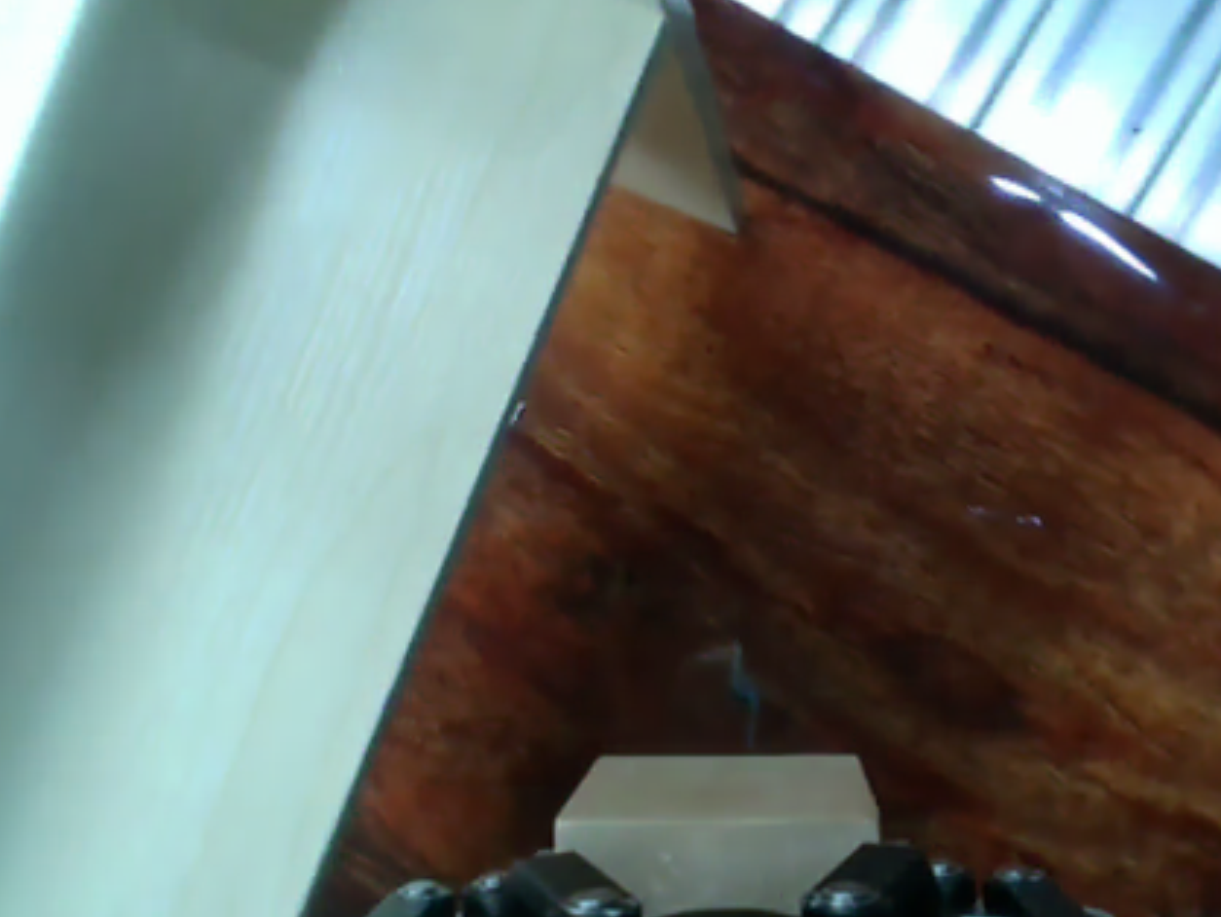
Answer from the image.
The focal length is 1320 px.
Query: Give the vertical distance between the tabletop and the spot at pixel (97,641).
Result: 10.3 in
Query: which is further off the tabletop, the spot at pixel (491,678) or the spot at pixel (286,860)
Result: The spot at pixel (286,860)
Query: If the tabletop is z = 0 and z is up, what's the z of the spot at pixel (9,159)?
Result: 10.3 in
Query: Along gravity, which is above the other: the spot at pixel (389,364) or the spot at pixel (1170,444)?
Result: The spot at pixel (389,364)
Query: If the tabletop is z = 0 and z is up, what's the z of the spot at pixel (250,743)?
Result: 10.2 in
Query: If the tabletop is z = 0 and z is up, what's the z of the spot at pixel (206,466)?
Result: 10.3 in
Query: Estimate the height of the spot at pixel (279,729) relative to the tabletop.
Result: 10.2 in
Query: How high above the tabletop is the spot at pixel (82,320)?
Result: 10.3 in
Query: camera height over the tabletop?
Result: 23.4 in
